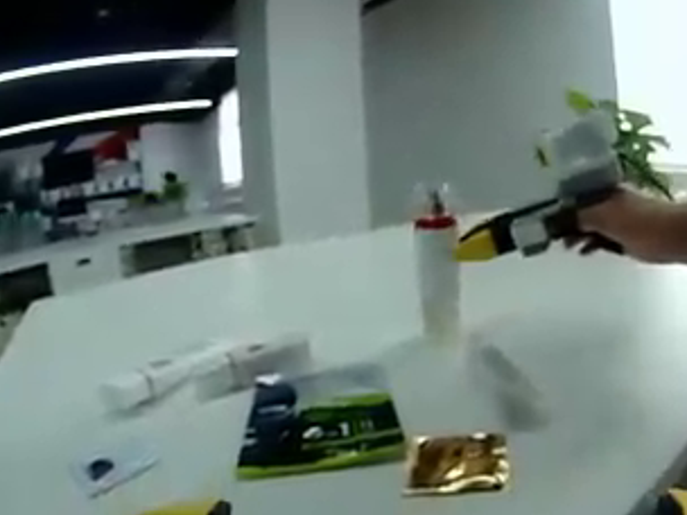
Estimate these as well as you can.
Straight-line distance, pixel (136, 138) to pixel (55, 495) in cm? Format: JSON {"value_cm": 539.9}
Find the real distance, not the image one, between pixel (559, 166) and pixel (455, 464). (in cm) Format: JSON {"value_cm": 28.7}
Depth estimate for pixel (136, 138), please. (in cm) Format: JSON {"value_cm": 498.6}
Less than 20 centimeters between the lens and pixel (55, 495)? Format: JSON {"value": false}
